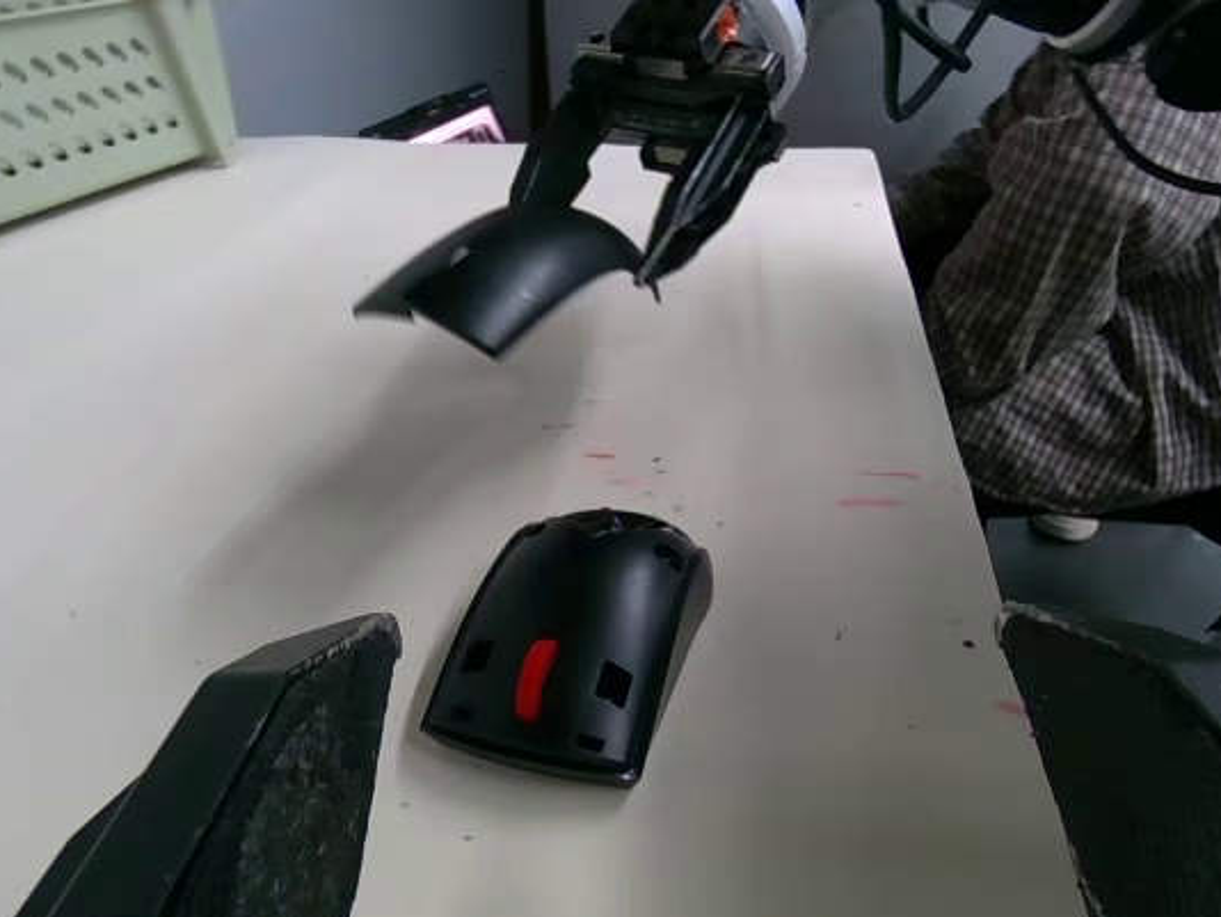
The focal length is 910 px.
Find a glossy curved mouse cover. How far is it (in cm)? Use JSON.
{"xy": [577, 634], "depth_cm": 22.8}
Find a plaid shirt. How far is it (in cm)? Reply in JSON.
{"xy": [1135, 332], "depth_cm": 79.5}
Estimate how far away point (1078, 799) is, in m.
0.09
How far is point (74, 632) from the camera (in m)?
0.27
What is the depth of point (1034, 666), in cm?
9.6
